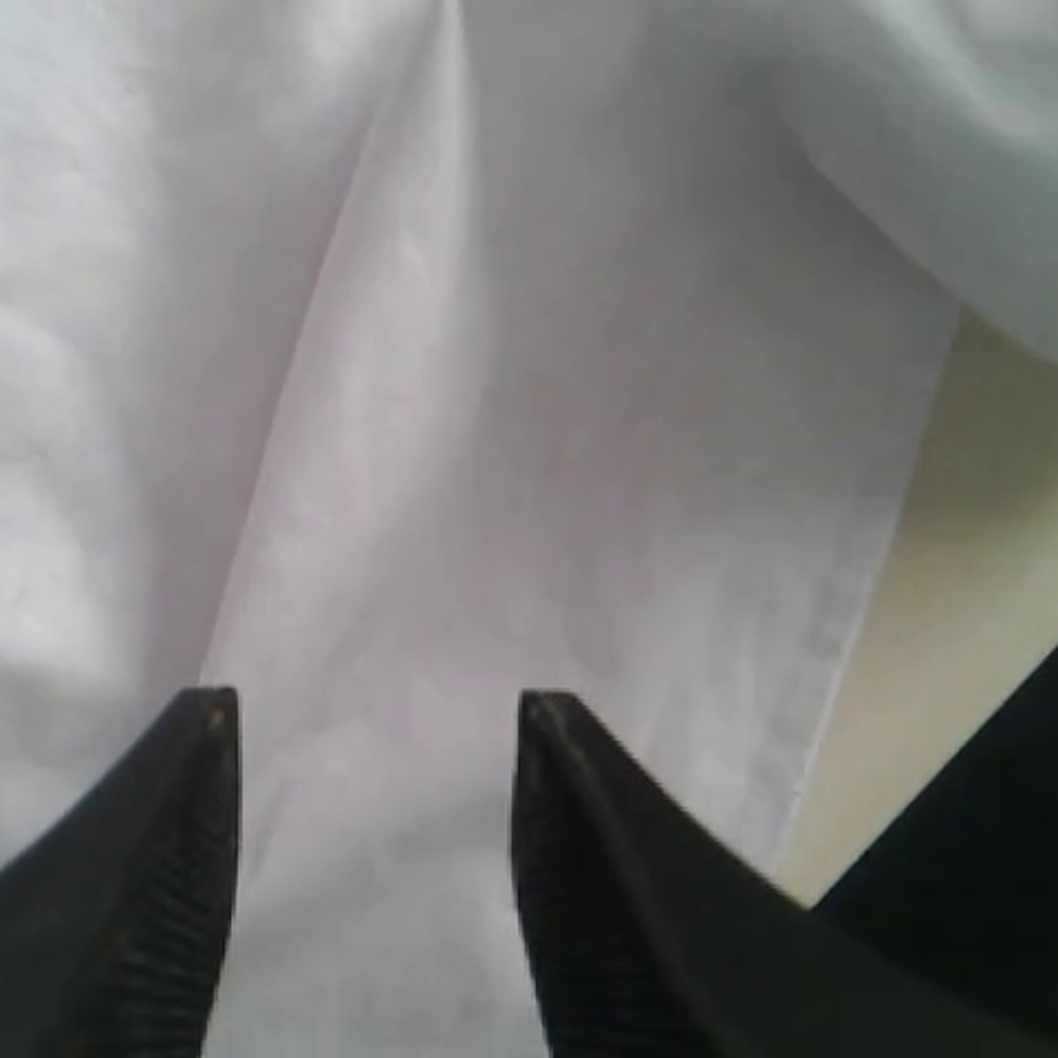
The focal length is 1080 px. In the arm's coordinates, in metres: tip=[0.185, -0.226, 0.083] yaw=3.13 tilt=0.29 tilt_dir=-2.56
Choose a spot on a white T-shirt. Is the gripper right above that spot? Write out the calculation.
White T-shirt: pixel (7, 441)
Spot straight below the gripper: (269, 549)
Offset right in the picture ≈ -0.047 m
Offset up in the picture ≈ 0.021 m
Picture right, in the arm's axes = (cos(yaw), sin(yaw)) = (cos(3.13), sin(3.13)) = (-1.000, 0.012)
Picture up, in the arm's axes = (-sin(yaw), cos(yaw)) = (-0.012, -1.000)
Move = offset right × picture right + offset up × picture up = -0.047 × (-1.000, 0.012) + 0.021 × (-0.012, -1.000) = (0.047, -0.022) m
Goal = tip + move = (0.185, -0.226) + (0.047, -0.022) = (0.232, -0.248) m
Length of the move = √(0.047² + (-0.022)²) = 0.052 m
Lined up (within 0.02 m)? 0.052 ≥ 0.02, so no
